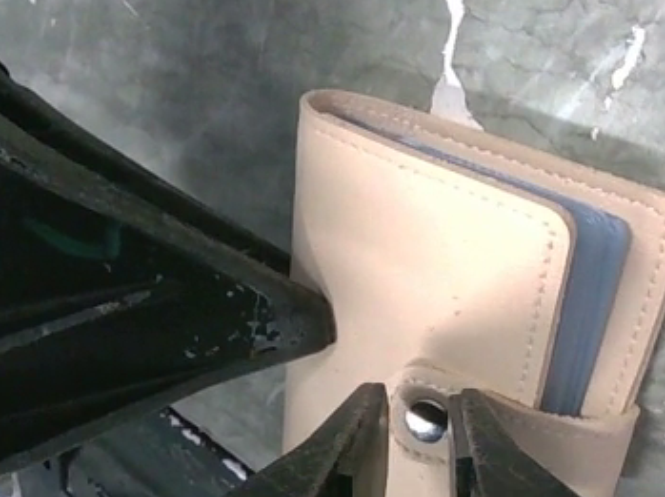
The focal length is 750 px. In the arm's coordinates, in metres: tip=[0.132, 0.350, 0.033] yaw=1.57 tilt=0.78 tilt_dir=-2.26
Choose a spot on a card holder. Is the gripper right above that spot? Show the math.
Card holder: pixel (439, 258)
Where the gripper would land: (436, 392)
Gap right in the image ≈ -0.001 m
Gap up in the image ≈ 0.028 m
Image right, in the arm's axes = (cos(yaw), sin(yaw)) = (cos(1.57), sin(1.57)) = (0.001, 1.000)
Image up, in the arm's axes = (-sin(yaw), cos(yaw)) = (-1.000, 0.001)
Move = gap right * image right + gap up * image up = -0.001 * (0.001, 1.000) + 0.028 * (-1.000, 0.001) = (-0.028, -0.001) m
New position = tip + move = (0.132, 0.350) + (-0.028, -0.001) = (0.104, 0.349) m
Length of the move = sqrt((-0.028)^2 + (-0.001)^2) = 0.028 m
Lined up (within 0.02 m)? 0.028 >= 0.02, so no
